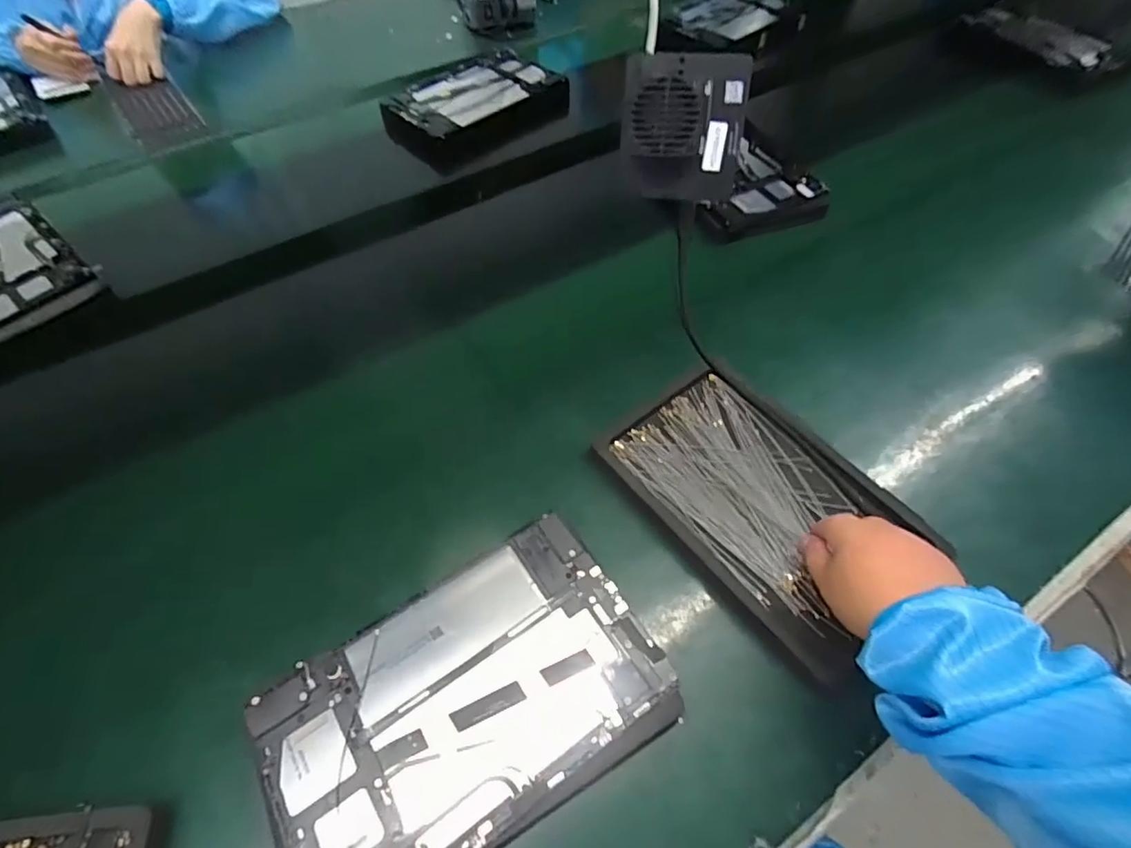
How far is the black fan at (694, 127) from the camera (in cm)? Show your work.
Opposite edges: (686, 53), (686, 202)
True span ≈ 8.8 cm
Apparent span = 202 − 53 = 149 px
Focal length ≈ 550 px
Depth = focal length × true span ÷ apparent span = 550 × 8.8 ÷ 149 = 32.5 cm
